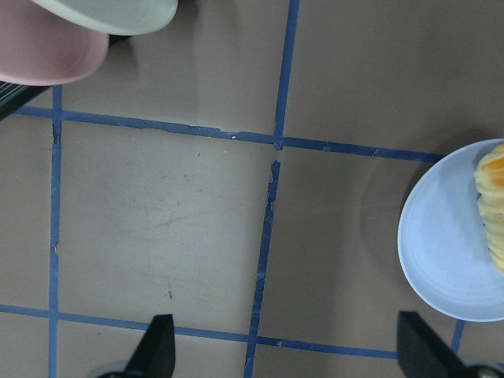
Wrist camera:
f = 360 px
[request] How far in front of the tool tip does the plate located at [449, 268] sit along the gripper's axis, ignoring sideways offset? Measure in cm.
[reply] 24.8 centimetres
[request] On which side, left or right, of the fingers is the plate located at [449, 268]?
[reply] Right
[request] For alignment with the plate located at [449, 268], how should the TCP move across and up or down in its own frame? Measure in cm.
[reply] 20.9 centimetres right, 5.8 centimetres down
